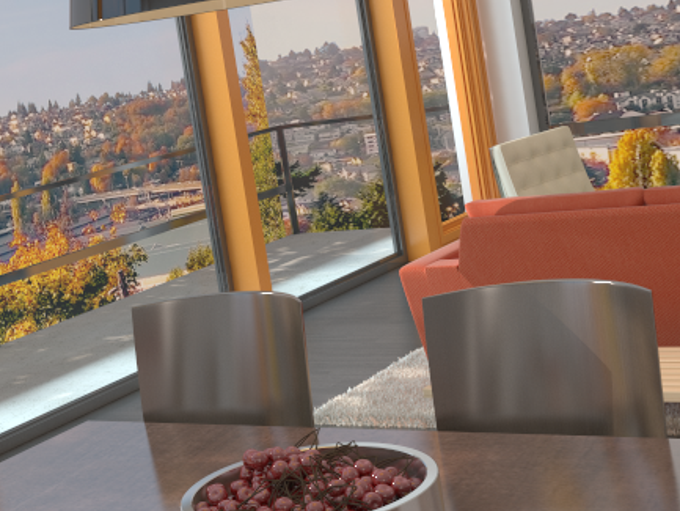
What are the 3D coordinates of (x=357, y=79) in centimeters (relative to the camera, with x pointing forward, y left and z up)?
(872, -11, 110)

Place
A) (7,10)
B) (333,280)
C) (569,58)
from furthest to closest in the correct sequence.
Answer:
(569,58)
(333,280)
(7,10)

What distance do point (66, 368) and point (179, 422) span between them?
3.10 meters

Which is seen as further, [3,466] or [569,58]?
[569,58]

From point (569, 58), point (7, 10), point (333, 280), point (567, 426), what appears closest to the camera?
point (567, 426)

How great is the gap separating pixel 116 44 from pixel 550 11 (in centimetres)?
413

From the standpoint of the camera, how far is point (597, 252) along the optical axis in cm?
483

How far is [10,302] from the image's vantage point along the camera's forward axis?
5996mm

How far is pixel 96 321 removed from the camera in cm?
648

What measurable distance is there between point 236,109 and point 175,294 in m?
1.02

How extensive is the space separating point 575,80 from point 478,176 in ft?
3.12

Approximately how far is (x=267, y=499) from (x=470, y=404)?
723mm

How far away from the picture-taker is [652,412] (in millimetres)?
2711

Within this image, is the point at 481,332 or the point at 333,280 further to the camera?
the point at 333,280

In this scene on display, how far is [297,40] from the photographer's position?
8133 millimetres

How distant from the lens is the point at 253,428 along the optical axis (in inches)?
121

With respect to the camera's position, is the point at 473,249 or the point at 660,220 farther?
the point at 473,249

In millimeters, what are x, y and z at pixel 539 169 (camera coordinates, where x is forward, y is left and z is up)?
(7375, -1033, 455)

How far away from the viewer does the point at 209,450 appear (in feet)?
9.66

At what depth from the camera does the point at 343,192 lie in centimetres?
849

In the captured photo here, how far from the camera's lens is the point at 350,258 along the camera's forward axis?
8531mm

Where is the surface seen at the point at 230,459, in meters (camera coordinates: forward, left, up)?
(2.86, 0.22, -0.41)

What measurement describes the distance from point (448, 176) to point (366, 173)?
0.96 m
